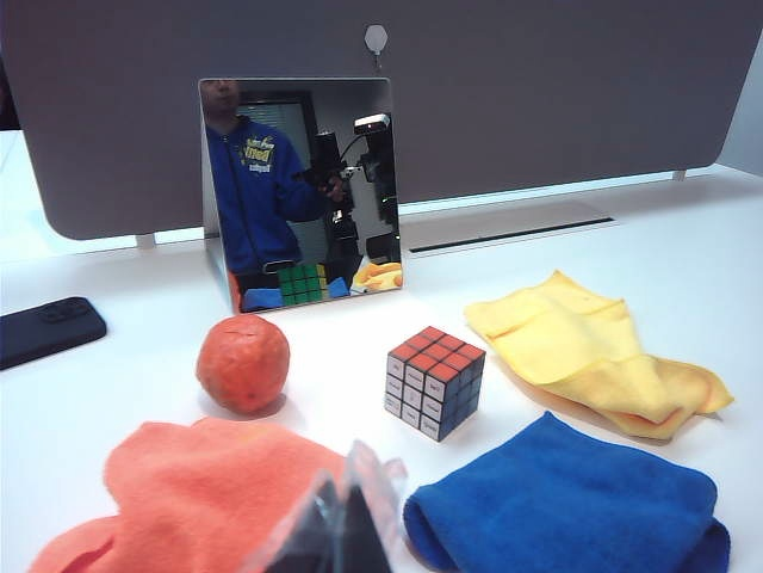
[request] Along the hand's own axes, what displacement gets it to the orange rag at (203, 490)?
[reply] 9.7 centimeters to the left, then 16.6 centimeters down, then 14.5 centimeters forward.
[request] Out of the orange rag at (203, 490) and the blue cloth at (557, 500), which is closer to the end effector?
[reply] orange rag
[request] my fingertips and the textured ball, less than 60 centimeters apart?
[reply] Yes.
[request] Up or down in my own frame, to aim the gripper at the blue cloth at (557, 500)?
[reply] Down.
